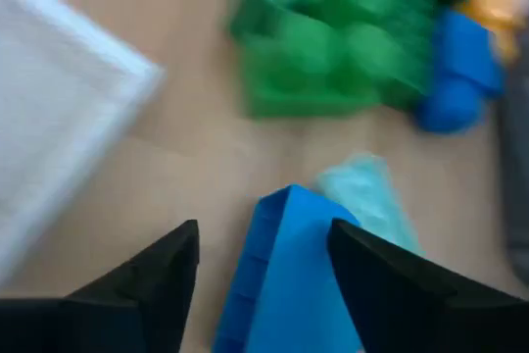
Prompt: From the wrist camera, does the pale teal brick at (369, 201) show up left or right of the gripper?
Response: Right.

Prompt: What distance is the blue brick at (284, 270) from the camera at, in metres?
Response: 0.10 m.

